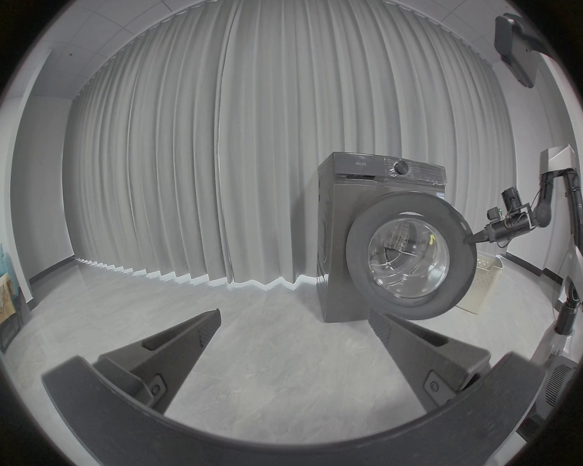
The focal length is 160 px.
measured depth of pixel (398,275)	27.2 in
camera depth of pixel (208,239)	42.7 in
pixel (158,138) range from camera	34.5 in
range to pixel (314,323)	31.2 in
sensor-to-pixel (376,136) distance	34.8 in
